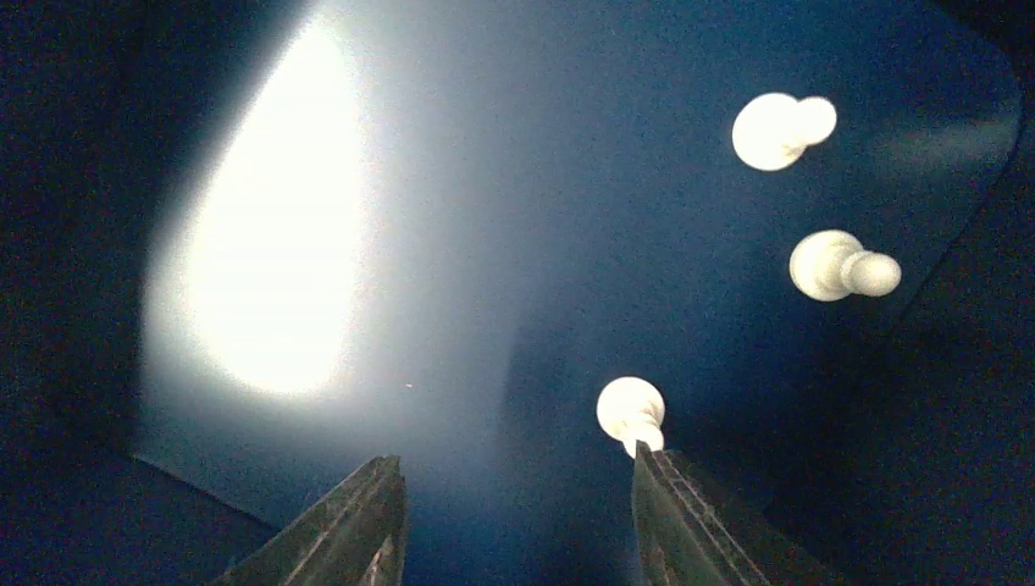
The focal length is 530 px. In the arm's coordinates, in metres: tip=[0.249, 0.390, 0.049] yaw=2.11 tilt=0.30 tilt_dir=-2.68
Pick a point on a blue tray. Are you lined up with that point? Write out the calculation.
Blue tray: at (549, 245)
Where the gripper would land: (528, 413)
Gap right in the picture ≈ 0.005 m
Gap up in the picture ≈ 0.042 m
Picture right, in the arm's axes = (cos(yaw), sin(yaw)) = (cos(2.11), sin(2.11)) = (-0.513, 0.858)
Picture up, in the arm's axes = (-sin(yaw), cos(yaw)) = (-0.858, -0.513)
Move = gap right * picture right + gap up * picture up = 0.005 * (-0.513, 0.858) + 0.042 * (-0.858, -0.513) = (-0.039, -0.017) m
Goal = tip + move = (0.249, 0.390) + (-0.039, -0.017) = (0.210, 0.373) m
Distance to move = sqrt((-0.039)^2 + (-0.017)^2) = 0.043 m
Lined up (within 0.02 m)? 0.043 >= 0.02, so no
